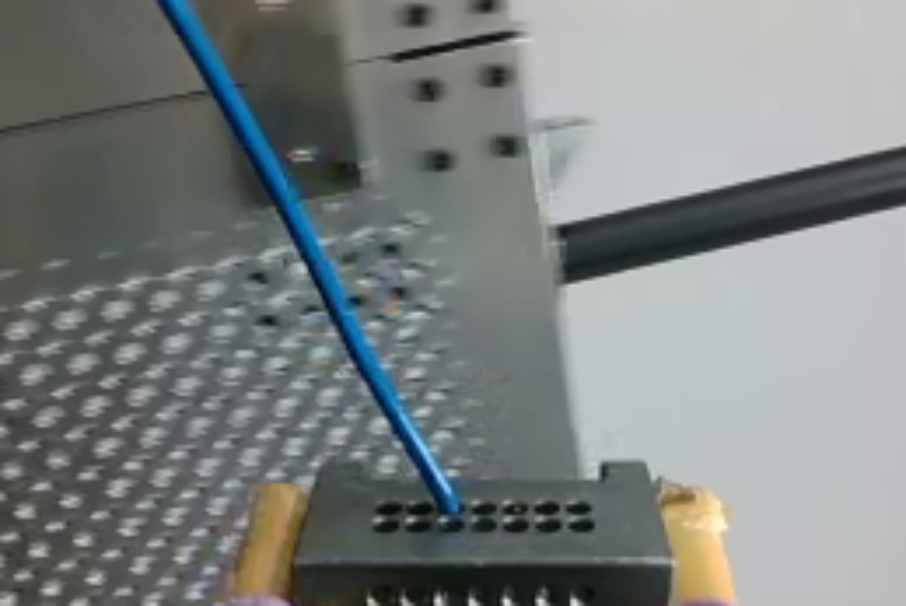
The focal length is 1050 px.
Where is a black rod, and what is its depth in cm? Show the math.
Pixel: (760, 211)
Edge pixels: (880, 155), (893, 210)
Apparent span = sqrt((893 - 880)^2 + (210 - 155)^2) = 57 px
True span ≈ 2.8 cm
Distance = focal length * true span / apparent span = 1050 * 2.8 / 57 = 51.6 cm
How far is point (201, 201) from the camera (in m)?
0.448
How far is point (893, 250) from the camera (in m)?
0.592
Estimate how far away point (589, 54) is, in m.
0.536
